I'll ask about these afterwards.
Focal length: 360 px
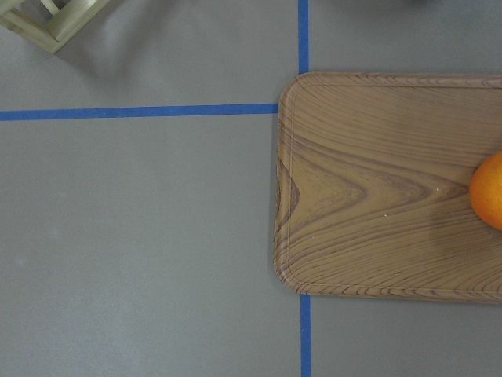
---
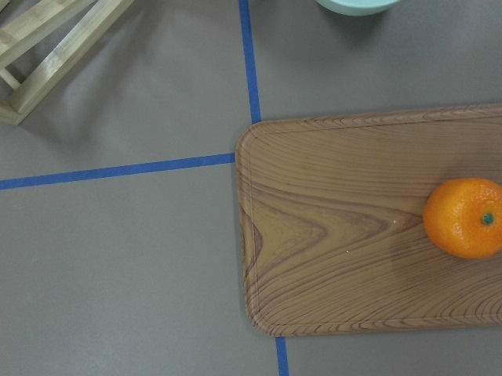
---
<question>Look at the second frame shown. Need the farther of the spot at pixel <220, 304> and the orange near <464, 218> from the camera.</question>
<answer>spot at pixel <220, 304></answer>
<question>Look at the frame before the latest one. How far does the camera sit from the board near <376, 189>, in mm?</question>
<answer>348</answer>
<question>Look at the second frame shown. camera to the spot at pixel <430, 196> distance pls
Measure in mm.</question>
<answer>357</answer>
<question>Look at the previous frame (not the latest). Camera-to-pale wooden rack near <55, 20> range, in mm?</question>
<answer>359</answer>
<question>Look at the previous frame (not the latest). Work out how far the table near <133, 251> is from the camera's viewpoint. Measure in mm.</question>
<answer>378</answer>
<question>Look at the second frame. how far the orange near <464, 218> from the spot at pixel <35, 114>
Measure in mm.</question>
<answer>431</answer>
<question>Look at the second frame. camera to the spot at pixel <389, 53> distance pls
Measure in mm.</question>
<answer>372</answer>
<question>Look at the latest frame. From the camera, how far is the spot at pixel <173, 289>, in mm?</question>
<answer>379</answer>
